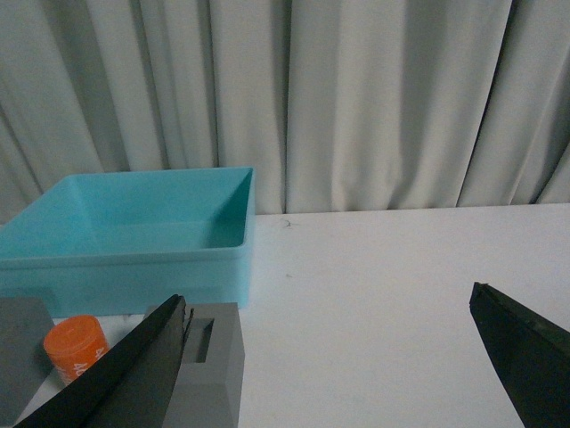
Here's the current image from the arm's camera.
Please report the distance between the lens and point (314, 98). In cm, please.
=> 52.5 cm.
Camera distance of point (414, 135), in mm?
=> 579 mm.
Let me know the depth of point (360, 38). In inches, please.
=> 19.3 in.
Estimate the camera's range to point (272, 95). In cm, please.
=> 53.8 cm.
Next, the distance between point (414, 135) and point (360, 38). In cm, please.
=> 18.0 cm.
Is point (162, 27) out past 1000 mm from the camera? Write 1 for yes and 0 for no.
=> 0
